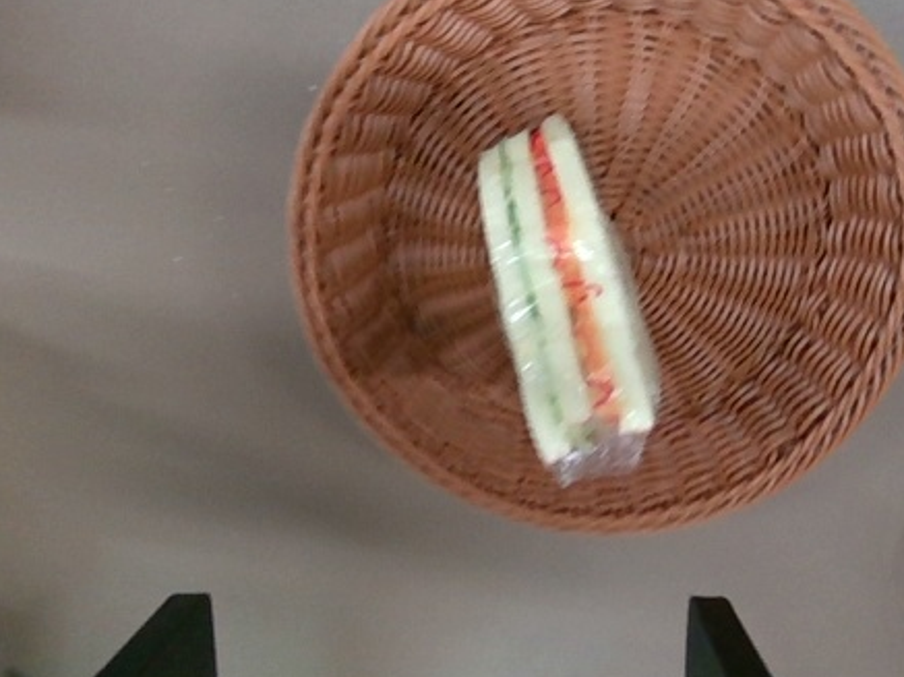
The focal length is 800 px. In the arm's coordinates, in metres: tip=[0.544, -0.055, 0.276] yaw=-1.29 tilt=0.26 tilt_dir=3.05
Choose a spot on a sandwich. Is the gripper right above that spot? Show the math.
Sandwich: at (567, 305)
Spot straight below the gripper: (527, 295)
Error right in the image ≈ 0.017 m
Error up in the image ≈ -0.002 m
Image right, in the arm's axes = (cos(yaw), sin(yaw)) = (cos(-1.29), sin(-1.29)) = (0.277, -0.961)
Image up, in the arm's axes = (-sin(yaw), cos(yaw)) = (0.961, 0.277)
Move = error right × image right + error up × image up = 0.017 × (0.277, -0.961) + (-0.002) × (0.961, 0.277) = (0.003, -0.017) m
Goal = tip + move = (0.544, -0.055) + (0.003, -0.017) = (0.547, -0.072) m
Distance to move = √(0.003² + (-0.017)²) = 0.017 m
Lined up (within 0.02 m)? 0.017 < 0.02, so yes
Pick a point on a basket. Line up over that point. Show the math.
Basket: at (760, 73)
Spot straight below the gripper: (527, 295)
Error right in the image ≈ 0.101 m
Error up in the image ≈ 0.084 m
Image right, in the arm's axes = (cos(yaw), sin(yaw)) = (cos(-1.29), sin(-1.29)) = (0.277, -0.961)
Image up, in the arm's axes = (-sin(yaw), cos(yaw)) = (0.961, 0.277)
Move = error right × image right + error up × image up = 0.101 × (0.277, -0.961) + 0.084 × (0.961, 0.277) = (0.109, -0.074) m
Goal = tip + move = (0.544, -0.055) + (0.109, -0.074) = (0.653, -0.129) m
Distance to move = √(0.109² + (-0.074)²) = 0.132 m
Already lined up (within 0.02 m)? 0.132 ≥ 0.02, so no
